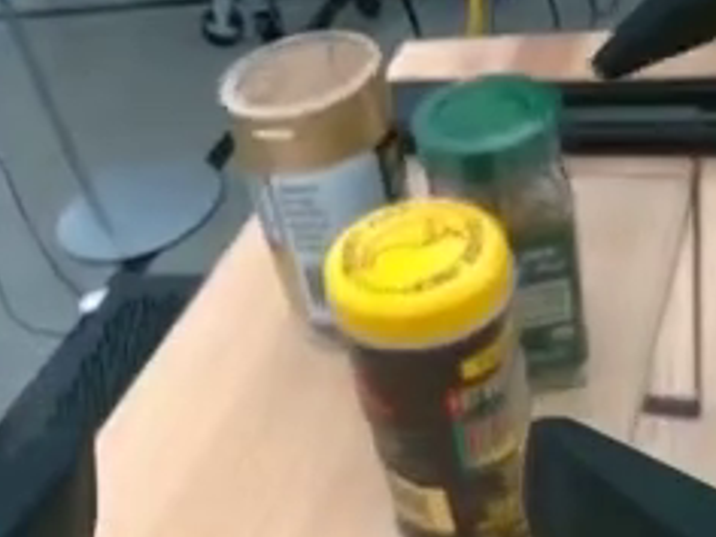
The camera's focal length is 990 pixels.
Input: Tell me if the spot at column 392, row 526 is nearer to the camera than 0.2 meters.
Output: No
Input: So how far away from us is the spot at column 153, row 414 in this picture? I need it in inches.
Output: 15.4 inches
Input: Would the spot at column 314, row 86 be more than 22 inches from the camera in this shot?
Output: No
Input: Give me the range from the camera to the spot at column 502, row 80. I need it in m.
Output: 0.316 meters
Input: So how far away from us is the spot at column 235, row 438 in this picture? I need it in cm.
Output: 37.1 centimeters
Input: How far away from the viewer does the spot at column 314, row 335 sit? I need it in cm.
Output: 39.8 centimeters
